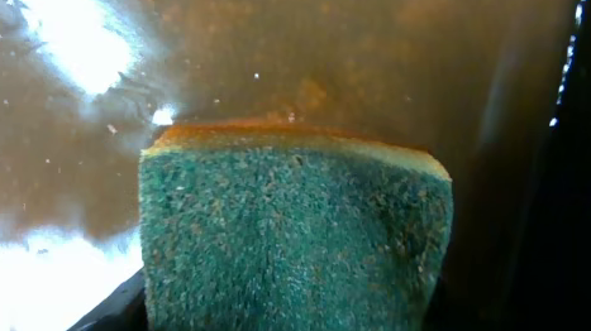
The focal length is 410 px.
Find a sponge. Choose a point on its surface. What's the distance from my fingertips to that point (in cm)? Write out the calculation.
Where the fingertips would meet: pixel (283, 274), depth ≈ 9.5 cm
Sponge: pixel (292, 241), depth ≈ 6.7 cm
Ahead = object depth − fingertip depth = 6.7 − 9.5 = -2.8 cm
Right of the fingertips ≈ 0.2 cm
Down from the fingertips ≈ -1.5 cm
Total distance = √(ahead² + right² + down²) = √((-2.8)² + 0.2² + (-1.5)²) = 3.2 cm
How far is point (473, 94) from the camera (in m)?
0.095
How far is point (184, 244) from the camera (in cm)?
6.7
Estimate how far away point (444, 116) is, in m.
0.095
